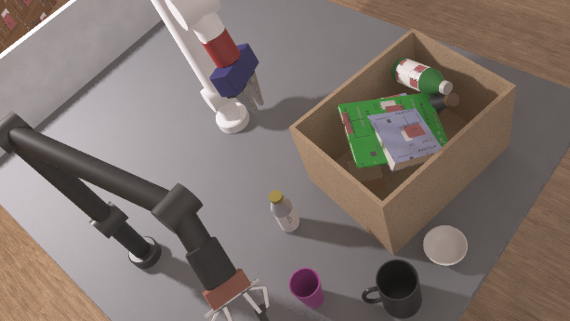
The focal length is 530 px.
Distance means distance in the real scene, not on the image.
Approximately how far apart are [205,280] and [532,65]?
6.446ft

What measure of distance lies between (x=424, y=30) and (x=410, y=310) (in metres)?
1.814

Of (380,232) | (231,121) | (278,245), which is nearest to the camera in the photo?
(380,232)

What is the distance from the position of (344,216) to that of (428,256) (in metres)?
0.229

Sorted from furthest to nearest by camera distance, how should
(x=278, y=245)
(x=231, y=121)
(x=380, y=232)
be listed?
1. (x=231, y=121)
2. (x=278, y=245)
3. (x=380, y=232)

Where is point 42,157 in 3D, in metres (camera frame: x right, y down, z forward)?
(-0.432, -0.006, 0.981)

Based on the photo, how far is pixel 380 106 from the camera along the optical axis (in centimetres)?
119.5

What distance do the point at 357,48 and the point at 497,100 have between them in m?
0.588

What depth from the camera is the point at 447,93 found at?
3.819 ft

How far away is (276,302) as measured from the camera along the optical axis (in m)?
1.209

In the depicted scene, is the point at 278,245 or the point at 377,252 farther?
the point at 278,245

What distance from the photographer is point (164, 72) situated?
175.8cm

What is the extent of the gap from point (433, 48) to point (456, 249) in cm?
46.9

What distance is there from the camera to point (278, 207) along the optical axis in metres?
1.204

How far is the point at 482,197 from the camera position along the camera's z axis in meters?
1.214

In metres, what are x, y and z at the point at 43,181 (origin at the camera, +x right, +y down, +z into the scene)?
(-0.708, 0.061, 1.614)

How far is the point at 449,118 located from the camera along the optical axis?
1.357m

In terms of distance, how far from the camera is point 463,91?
4.125 feet

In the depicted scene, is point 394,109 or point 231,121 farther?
point 231,121

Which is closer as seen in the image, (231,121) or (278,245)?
(278,245)

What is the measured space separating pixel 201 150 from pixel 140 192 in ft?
2.105

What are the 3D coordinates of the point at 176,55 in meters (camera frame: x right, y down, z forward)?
(-0.363, -0.352, 1.791)

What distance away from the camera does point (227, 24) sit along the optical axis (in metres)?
1.815
